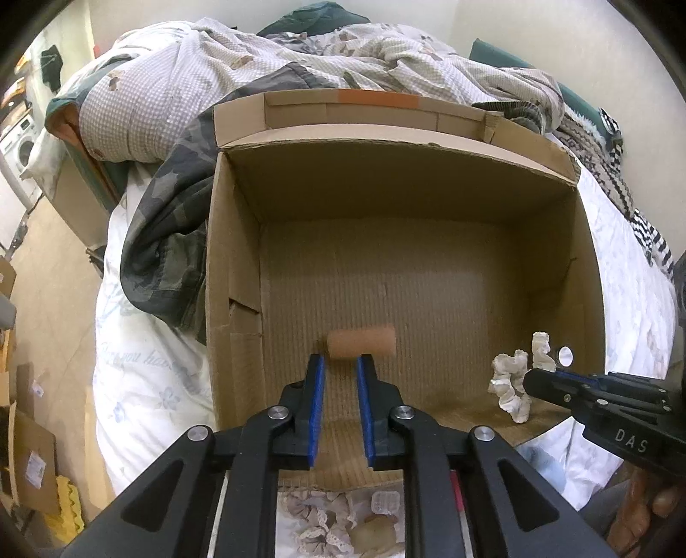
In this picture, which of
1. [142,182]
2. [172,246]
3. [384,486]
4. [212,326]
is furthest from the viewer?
[142,182]

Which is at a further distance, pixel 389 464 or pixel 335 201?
pixel 335 201

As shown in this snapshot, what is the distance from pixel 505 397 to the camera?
144 millimetres

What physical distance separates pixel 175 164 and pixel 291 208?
0.445 ft

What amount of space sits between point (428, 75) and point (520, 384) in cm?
43.5

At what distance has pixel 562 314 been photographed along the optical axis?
0.183 m

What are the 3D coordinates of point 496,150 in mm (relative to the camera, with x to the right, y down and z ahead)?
(128, -116, 166)

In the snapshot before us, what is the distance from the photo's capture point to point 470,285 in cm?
22.8

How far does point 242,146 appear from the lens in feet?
0.399

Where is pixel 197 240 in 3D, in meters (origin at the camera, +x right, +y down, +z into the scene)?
(-0.117, -0.042, 0.192)

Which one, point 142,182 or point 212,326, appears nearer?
point 212,326

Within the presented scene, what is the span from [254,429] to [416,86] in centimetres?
45.1

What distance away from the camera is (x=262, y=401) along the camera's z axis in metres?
0.181

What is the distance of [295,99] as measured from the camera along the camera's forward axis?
0.238m

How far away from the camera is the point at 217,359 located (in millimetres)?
108

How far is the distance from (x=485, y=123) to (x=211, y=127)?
0.346 meters

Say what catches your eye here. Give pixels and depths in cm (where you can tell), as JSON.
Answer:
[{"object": "bed", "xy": [631, 242]}, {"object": "small tan roll", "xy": [362, 341], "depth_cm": 19.3}, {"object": "open cardboard box", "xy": [234, 275], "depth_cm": 14.5}]

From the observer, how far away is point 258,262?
0.210 metres
